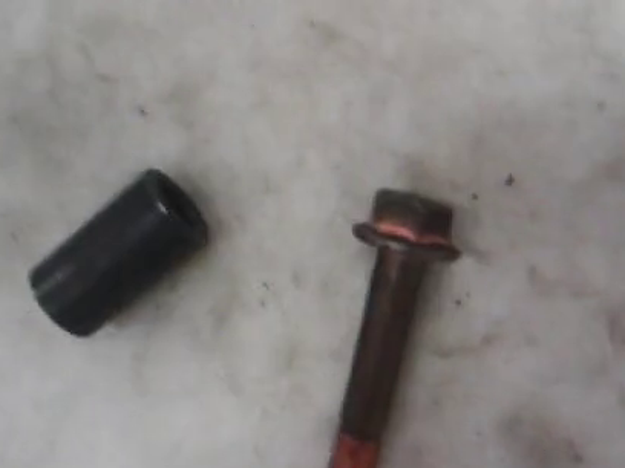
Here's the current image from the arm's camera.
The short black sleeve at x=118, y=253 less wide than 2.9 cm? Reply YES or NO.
YES

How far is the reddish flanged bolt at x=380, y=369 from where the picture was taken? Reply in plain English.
That's 14.3 cm.

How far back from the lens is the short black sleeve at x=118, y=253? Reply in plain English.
Depth: 14.6 cm.

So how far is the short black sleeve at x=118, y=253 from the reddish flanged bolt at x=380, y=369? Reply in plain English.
~5.5 cm

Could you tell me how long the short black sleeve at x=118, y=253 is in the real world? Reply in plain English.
My estimate is 3.7 cm.

